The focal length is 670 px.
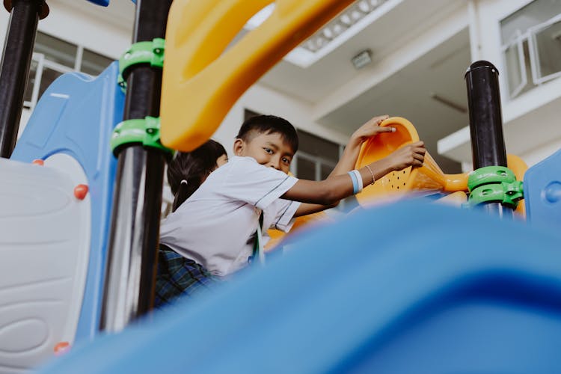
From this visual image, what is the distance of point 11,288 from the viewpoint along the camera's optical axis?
0.58 meters

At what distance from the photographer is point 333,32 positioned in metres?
5.30

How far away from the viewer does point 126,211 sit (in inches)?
21.1

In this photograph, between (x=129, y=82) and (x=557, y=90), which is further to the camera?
(x=557, y=90)

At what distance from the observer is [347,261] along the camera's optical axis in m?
0.23

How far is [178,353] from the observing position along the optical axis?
0.21m

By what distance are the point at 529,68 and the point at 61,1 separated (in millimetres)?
3207

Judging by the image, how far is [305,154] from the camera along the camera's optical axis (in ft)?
19.5

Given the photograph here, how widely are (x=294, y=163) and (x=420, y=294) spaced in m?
5.53

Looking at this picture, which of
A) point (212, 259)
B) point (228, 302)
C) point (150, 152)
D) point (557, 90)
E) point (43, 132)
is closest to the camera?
point (228, 302)

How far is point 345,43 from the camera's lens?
5195 mm

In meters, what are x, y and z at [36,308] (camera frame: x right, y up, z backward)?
(-0.22, -0.11, -0.59)

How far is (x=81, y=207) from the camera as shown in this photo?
65cm

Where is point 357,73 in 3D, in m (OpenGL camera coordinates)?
(0.65, 0.95, -5.63)

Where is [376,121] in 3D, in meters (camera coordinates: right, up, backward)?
(0.17, 0.12, -1.18)

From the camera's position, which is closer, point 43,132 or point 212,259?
point 43,132

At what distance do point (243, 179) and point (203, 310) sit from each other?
0.86 meters

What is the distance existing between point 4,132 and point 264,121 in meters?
0.51

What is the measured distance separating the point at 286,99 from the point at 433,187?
4.79 meters

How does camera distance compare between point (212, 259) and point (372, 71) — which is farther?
point (372, 71)

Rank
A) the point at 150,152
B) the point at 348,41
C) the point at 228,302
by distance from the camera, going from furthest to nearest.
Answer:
the point at 348,41 > the point at 150,152 > the point at 228,302

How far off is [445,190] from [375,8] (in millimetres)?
4128

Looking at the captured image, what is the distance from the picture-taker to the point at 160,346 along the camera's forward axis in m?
0.21
